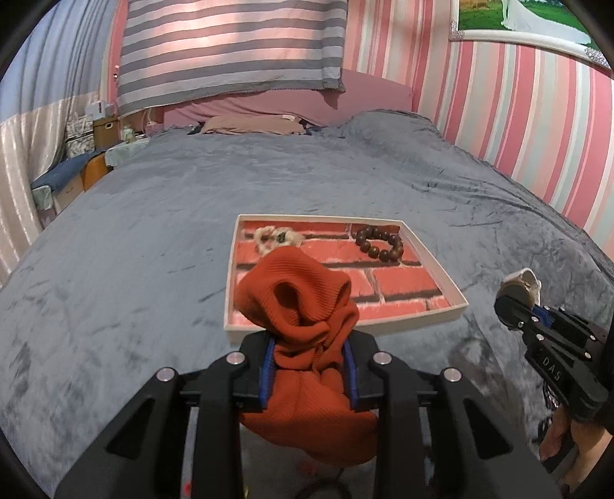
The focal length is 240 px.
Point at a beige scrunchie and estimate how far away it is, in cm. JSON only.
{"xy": [274, 238], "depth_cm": 38.8}
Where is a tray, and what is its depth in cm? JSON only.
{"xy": [441, 313], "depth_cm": 27.7}
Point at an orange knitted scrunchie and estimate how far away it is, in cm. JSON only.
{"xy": [303, 303], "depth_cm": 8.7}
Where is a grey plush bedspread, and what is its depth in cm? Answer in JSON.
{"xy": [154, 230], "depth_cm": 39.3}
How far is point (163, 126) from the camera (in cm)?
135.4
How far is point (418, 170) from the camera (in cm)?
83.7
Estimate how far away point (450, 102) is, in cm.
122.5
